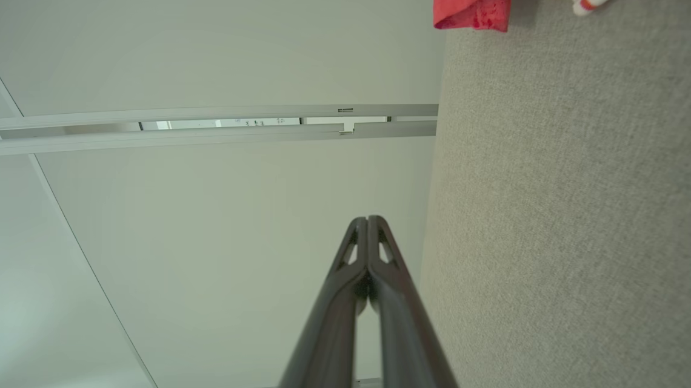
<question>How much farther into the scene does point column 436, row 266 lie than point column 574, row 348? Measure in cm. Round it.</question>
<answer>24cm.</answer>
<question>Camera distance of point column 254, row 263? Measure in cm. Round it.</question>
<answer>86cm.</answer>
<question>Pick the farther one: point column 608, row 187 or point column 270, row 270.</question>
<answer>Point column 270, row 270.</answer>
<question>Straight-line distance, point column 270, row 270 to point column 574, row 348? Measure in cm. Round it.</question>
<answer>81cm.</answer>
<question>Determine the distance from point column 608, row 187 to point column 254, row 263. Measure in cm. Round it.</question>
<answer>84cm.</answer>
<question>Determine whether point column 502, row 89 or point column 75, row 239 is closer to the camera.</question>
<answer>Point column 502, row 89.</answer>
<question>How far do you reckon point column 502, row 89 is from point column 436, row 266? Measure in cm. Round it.</question>
<answer>25cm.</answer>
